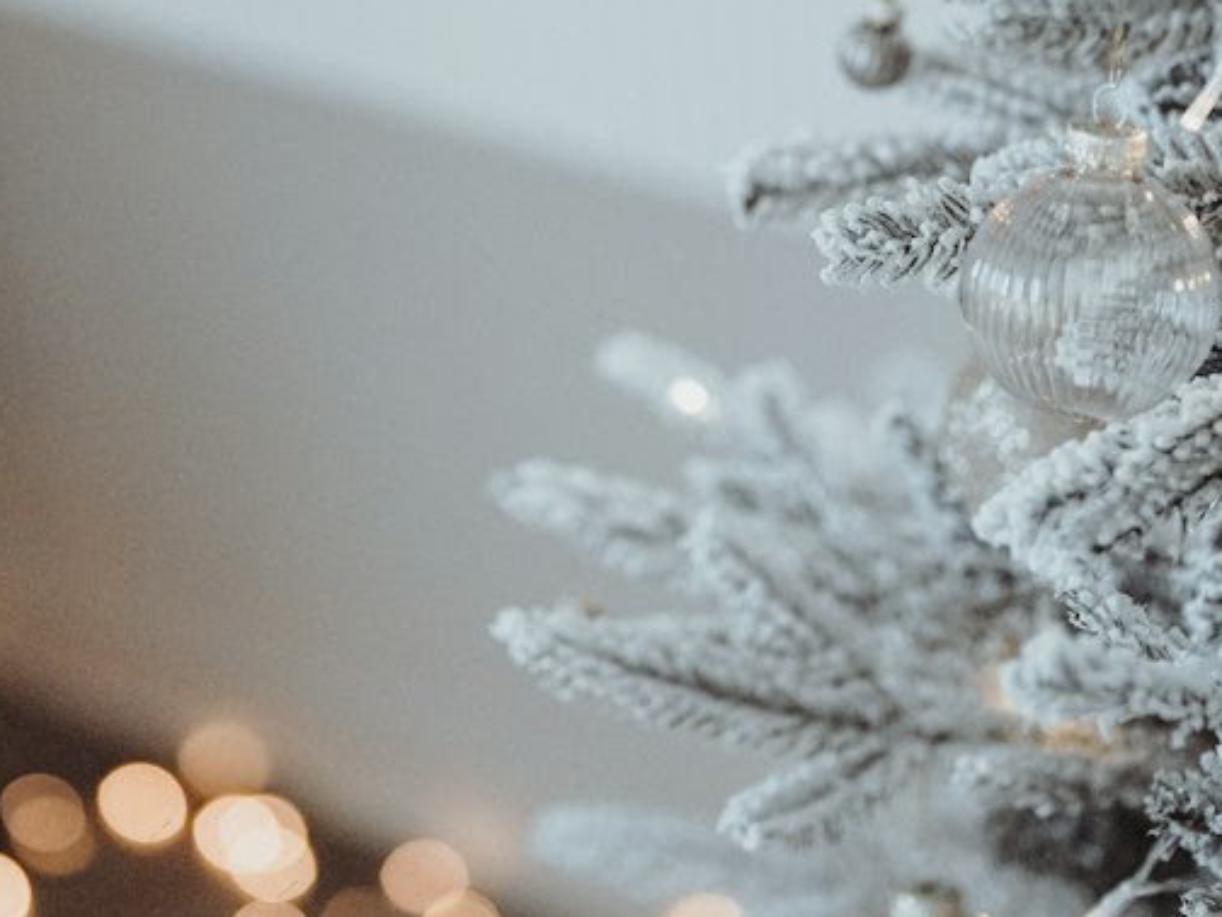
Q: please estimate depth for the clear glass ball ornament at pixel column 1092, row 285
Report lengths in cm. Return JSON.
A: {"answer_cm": 144}
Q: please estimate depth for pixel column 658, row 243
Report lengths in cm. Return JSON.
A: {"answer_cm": 266}
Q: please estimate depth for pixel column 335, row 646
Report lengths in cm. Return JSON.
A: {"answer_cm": 293}
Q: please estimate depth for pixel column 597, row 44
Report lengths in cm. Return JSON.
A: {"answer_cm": 215}
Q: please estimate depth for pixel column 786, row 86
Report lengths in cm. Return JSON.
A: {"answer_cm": 208}
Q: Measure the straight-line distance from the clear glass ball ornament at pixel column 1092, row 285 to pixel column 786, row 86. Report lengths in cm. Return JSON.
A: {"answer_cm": 65}
